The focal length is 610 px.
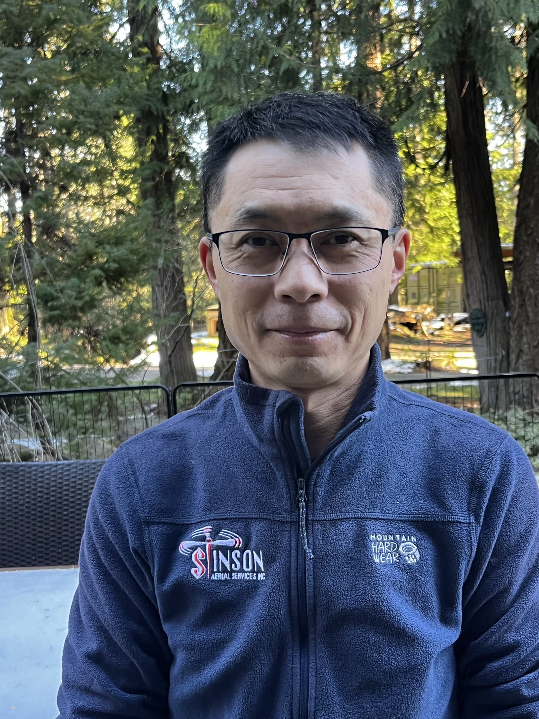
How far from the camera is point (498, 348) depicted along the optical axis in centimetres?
696

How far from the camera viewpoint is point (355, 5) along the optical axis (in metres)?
5.32

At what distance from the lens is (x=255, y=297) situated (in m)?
1.07

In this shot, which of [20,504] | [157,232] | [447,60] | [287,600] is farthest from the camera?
[157,232]

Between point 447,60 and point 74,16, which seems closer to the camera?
point 447,60

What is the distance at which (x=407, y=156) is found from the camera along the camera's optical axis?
22.3 ft

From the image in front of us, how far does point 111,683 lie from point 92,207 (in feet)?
22.3

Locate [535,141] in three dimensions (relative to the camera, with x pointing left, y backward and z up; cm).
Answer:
(-245, -561, 201)

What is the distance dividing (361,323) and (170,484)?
0.48 meters

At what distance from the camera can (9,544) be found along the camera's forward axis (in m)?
2.16

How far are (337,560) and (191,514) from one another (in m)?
0.28

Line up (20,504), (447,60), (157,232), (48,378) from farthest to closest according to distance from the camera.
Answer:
(157,232) → (48,378) → (447,60) → (20,504)

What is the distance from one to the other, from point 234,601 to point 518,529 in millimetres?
522

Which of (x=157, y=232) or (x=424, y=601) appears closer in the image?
(x=424, y=601)

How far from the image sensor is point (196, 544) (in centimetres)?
110

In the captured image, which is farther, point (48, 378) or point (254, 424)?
point (48, 378)

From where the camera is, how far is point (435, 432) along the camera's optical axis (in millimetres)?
1178

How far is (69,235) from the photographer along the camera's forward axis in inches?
271

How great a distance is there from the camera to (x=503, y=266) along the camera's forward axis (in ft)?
23.3

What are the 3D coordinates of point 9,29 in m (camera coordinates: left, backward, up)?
(2.77, -6.47, 3.50)

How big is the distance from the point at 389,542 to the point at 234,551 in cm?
28

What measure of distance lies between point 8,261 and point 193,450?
6058 mm

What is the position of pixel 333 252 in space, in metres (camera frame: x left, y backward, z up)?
(-0.11, -1.06, 0.19)
